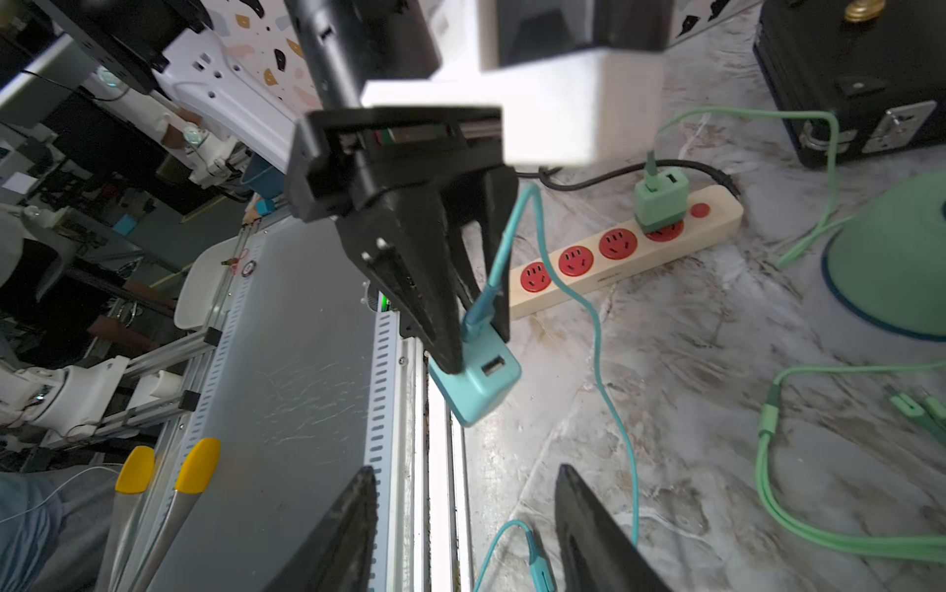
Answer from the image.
<question>Suppose you list the objects from nearest to farthest relative to the camera. Is the teal adapter at [480, 385] listed earlier than the cream power strip?</question>
<answer>yes</answer>
<question>If this photo were printed on thin paper and held up to a light, would the teal adapter at [480, 385] look to the right or left of the green adapter at [660, 200] when seen from the back?</question>
<answer>right</answer>
<question>To push the green adapter at [660, 200] away from the teal adapter at [480, 385], should I put my hand on the left or right side of the green adapter at [660, 200], as seen from the camera?</question>
<answer>left</answer>
<question>To grab the cream power strip, should the gripper head right or left in the camera's view?</question>
<answer>right</answer>
